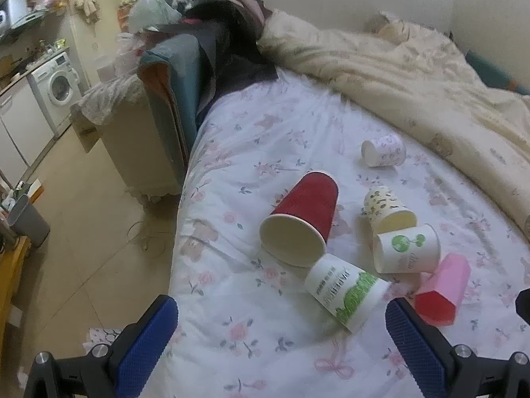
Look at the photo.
Query: How wide must the gripper open to fit around the red ribbed paper cup? (Unit: cm)
Result: 7.2 cm wide.
Query: Distance of the red ribbed paper cup at (296, 232) relative to the floral bedsheet at (256, 372)? (Unit: cm)
Result: 16.3 cm or so.
